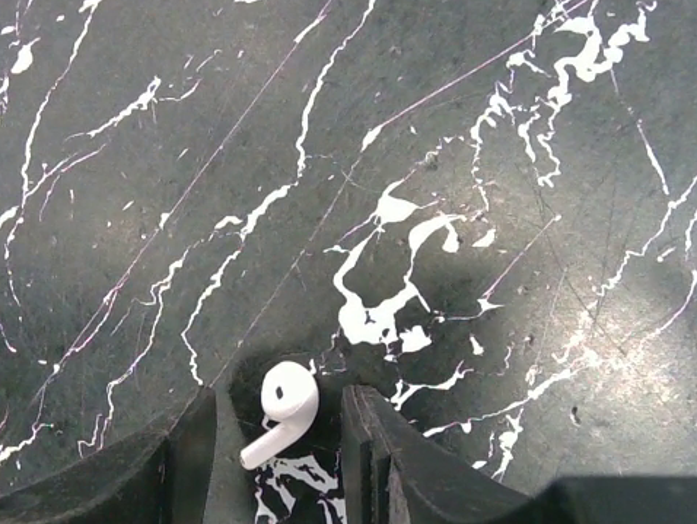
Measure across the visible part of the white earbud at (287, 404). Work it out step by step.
Real size ≈ 2.7 cm
Edge pixels: (271, 458), (300, 366)
Size in the image = √((300 - 271)² + (458 - 366)²) = 96 px
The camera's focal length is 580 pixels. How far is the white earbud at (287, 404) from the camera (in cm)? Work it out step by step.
Distance from the camera = focal length × real size / size in the image = 580 × 2.7 / 96 = 16.3 cm
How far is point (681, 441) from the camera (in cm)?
13.3
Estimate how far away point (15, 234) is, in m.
0.180
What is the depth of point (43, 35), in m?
0.173
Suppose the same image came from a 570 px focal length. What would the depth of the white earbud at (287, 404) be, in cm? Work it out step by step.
Distance from the camera = focal length × real size / size in the image = 570 × 2.7 / 96 = 16.0 cm
